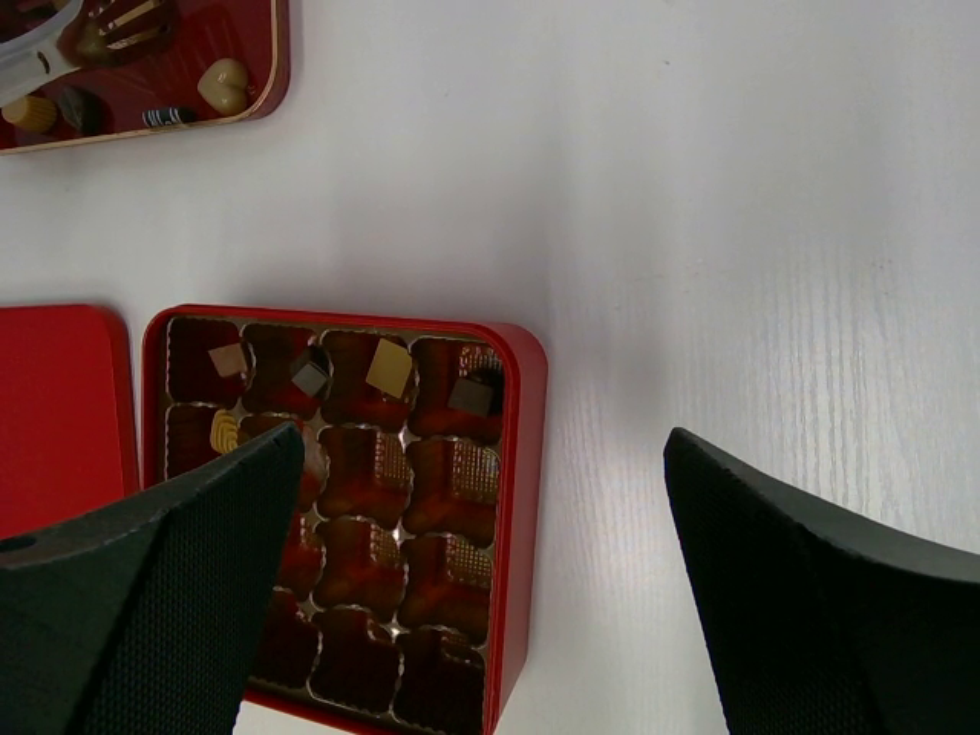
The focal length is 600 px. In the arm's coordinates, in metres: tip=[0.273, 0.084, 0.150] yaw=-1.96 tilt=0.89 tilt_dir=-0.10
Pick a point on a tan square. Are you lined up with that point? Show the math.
Tan square: at (389, 371)
Where the gripper would land if lowered straight down: (580, 396)
Error right in the picture ≈ -0.088 m
Error up in the picture ≈ 0.011 m
Picture right, in the arm's axes = (cos(yaw), sin(yaw)) = (cos(-1.96), sin(-1.96)) = (-0.379, -0.925)
Picture up, in the arm's axes = (-sin(yaw), cos(yaw)) = (0.925, -0.379)
Move = error right * picture right + error up * picture up = -0.088 * (-0.379, -0.925) + 0.011 * (0.925, -0.379) = (0.044, 0.077) m
Goal = tip + move = (0.273, 0.084) + (0.044, 0.077) = (0.317, 0.161) m
Distance to move = sqrt(0.044^2 + 0.077^2) = 0.089 m
Lined up (within 0.02 m)? 0.089 >= 0.02, so no
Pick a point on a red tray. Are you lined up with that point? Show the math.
Red tray: at (247, 31)
Where the gripper would land if lowered straight down: (580, 396)
Error right in the picture ≈ -0.179 m
Error up in the picture ≈ 0.189 m
Picture right, in the arm's axes = (cos(yaw), sin(yaw)) = (cos(-1.96), sin(-1.96)) = (-0.379, -0.925)
Picture up, in the arm's axes = (-sin(yaw), cos(yaw)) = (0.925, -0.379)
Move = error right * picture right + error up * picture up = -0.179 * (-0.379, -0.925) + 0.189 * (0.925, -0.379) = (0.243, 0.094) m
Goal = tip + move = (0.273, 0.084) + (0.243, 0.094) = (0.516, 0.178) m
Distance to move = sqrt(0.243^2 + 0.094^2) = 0.261 m
Lined up (within 0.02 m)? 0.261 >= 0.02, so no
